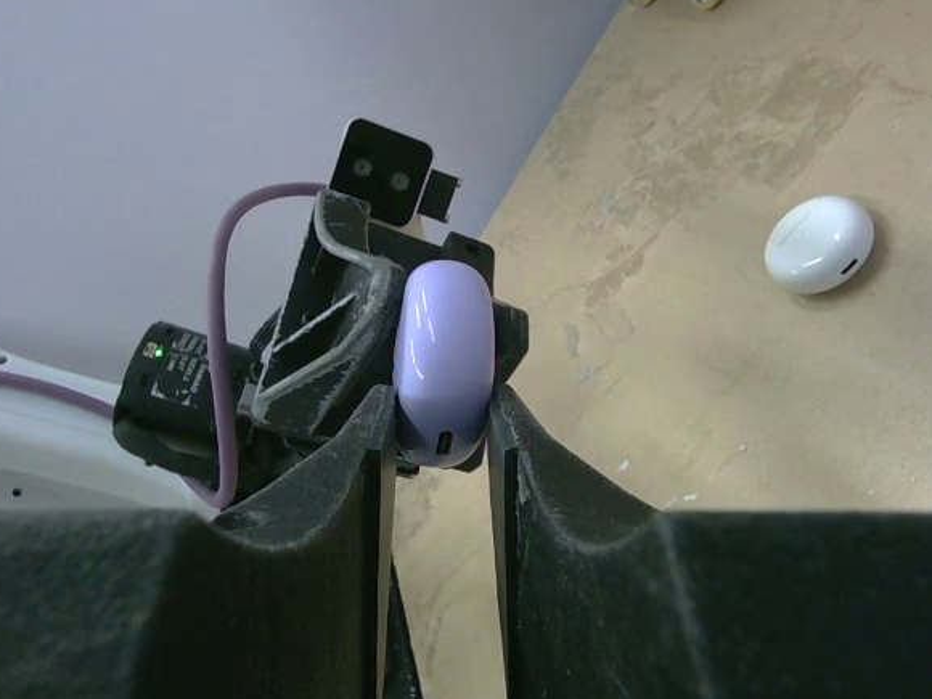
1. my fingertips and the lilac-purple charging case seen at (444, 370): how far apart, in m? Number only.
0.017
